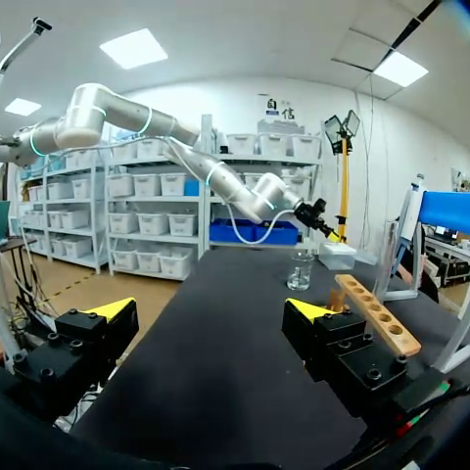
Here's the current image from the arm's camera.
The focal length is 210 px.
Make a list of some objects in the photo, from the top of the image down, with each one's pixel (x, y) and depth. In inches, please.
white storage bin: [238, 144]; 76.4 in
white storage bin: [270, 145]; 72.7 in
white storage bin: [146, 149]; 81.6 in
white storage bin: [172, 184]; 81.8 in
white storage bin: [118, 185]; 81.2 in
white storage bin: [146, 185]; 82.9 in
blue plastic bin: [191, 187]; 80.4 in
white storage bin: [56, 190]; 92.2 in
white storage bin: [55, 217]; 95.5 in
white storage bin: [72, 219]; 94.5 in
white storage bin: [123, 222]; 85.4 in
white storage bin: [149, 223]; 83.9 in
white storage bin: [179, 224]; 83.5 in
blue plastic bin: [220, 230]; 76.9 in
blue plastic bin: [282, 233]; 72.4 in
white storage bin: [75, 248]; 95.5 in
white storage bin: [123, 258]; 87.7 in
white storage bin: [148, 258]; 85.2 in
white storage bin: [176, 263]; 82.8 in
clear glass beaker: [299, 277]; 18.1 in

